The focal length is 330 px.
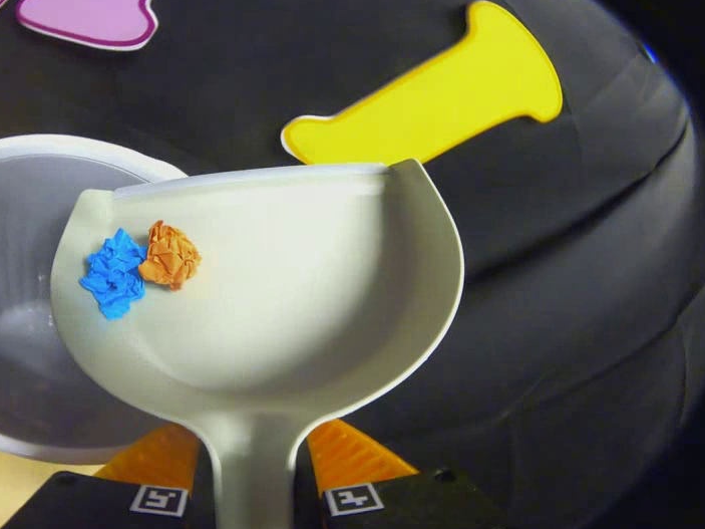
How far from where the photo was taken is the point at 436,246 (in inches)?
6.22

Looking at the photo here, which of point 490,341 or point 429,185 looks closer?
point 429,185

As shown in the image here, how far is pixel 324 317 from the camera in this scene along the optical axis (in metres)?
0.159

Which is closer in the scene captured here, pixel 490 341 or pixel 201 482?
pixel 201 482

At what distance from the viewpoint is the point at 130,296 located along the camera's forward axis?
0.464 ft

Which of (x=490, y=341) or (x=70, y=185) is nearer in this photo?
(x=70, y=185)

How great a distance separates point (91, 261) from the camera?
13.2 cm

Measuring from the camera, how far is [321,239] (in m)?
0.173

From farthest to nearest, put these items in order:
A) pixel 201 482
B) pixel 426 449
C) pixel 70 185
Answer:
pixel 426 449, pixel 70 185, pixel 201 482

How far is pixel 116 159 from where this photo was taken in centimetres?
14.2

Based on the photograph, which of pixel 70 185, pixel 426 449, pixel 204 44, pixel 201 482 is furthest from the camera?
pixel 426 449

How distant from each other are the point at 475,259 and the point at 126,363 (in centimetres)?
53.8

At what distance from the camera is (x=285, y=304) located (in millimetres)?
158

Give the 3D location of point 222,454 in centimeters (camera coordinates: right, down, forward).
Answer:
(-3.9, 7.5, 8.6)

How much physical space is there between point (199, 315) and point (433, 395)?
1.687 ft

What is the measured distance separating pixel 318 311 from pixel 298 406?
0.056m

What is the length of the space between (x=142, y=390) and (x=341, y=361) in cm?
9.2

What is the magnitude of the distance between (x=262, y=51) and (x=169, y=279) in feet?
0.843

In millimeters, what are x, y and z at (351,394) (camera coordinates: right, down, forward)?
(3, 59, 121)

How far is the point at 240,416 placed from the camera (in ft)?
0.359

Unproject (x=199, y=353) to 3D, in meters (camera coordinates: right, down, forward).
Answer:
(-0.074, 0.052, 0.141)

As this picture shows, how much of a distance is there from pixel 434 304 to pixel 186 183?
157mm

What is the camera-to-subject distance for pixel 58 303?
10.2 centimetres
